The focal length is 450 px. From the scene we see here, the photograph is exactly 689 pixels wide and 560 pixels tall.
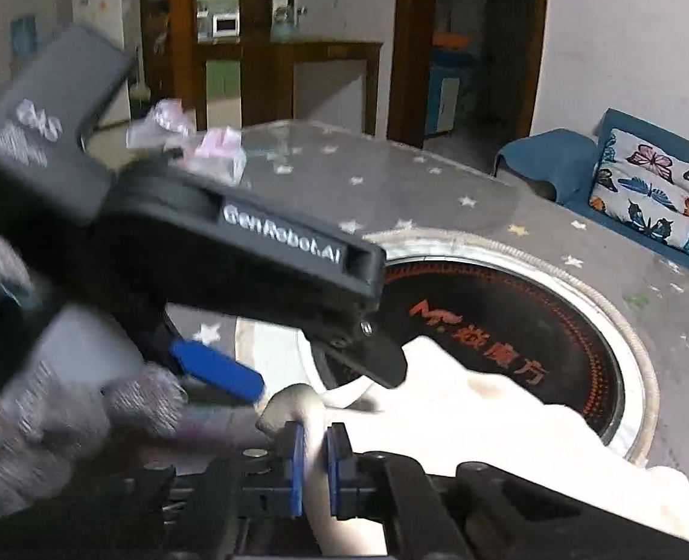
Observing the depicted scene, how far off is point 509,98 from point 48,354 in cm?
405.7

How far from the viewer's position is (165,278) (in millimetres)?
133

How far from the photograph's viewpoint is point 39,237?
0.379ft

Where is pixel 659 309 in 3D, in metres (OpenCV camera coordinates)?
(0.315, 0.020, 0.366)

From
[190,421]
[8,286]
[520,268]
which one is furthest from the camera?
[520,268]

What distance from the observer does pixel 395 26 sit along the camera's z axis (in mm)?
2294

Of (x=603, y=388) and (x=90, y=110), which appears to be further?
(x=603, y=388)

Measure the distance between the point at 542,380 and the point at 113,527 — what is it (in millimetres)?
284

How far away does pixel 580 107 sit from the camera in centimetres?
180.7

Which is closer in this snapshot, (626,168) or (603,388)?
(603,388)

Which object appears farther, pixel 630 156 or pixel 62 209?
pixel 630 156

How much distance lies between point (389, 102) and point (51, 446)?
270.3 cm

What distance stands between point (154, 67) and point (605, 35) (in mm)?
3991

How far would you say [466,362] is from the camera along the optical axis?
29.0cm

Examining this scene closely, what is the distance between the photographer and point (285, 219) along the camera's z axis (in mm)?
129

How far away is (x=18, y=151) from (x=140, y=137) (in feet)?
1.569

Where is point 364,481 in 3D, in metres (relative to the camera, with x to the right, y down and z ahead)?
(0.005, 0.045, 0.093)

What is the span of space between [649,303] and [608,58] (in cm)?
186.9

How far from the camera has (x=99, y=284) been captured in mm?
133

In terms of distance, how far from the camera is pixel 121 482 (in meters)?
0.072

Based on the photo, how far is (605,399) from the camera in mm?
268

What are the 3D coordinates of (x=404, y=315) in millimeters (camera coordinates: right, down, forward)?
(44, 25, 327)

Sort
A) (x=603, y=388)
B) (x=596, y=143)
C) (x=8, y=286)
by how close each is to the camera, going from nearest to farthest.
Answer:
(x=8, y=286) → (x=603, y=388) → (x=596, y=143)
